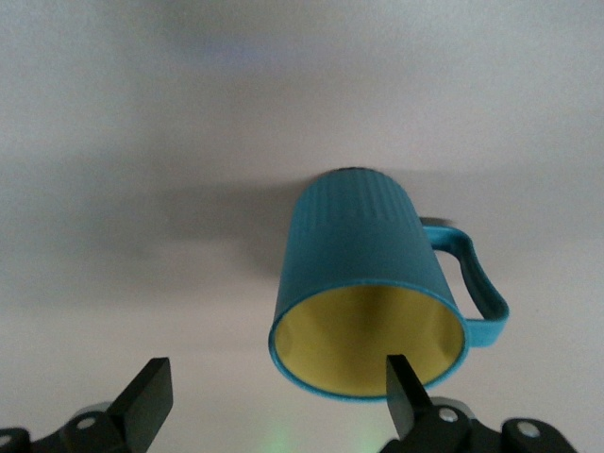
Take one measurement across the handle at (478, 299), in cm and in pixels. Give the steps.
Physical size ≈ 6.9 cm
Edge pixels: (449, 227), (495, 340)
Size in the image = √((495 - 449)² + (340 - 227)²) = 122 px
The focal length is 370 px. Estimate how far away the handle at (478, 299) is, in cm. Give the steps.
Depth = focal length × physical size / size in the image = 370 × 6.9 / 122 = 20.9 cm
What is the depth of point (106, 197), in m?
0.224
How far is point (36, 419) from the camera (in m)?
0.387
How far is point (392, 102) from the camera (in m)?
0.183
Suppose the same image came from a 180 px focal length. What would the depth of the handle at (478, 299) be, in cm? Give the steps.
Depth = focal length × physical size / size in the image = 180 × 6.9 / 122 = 10.2 cm
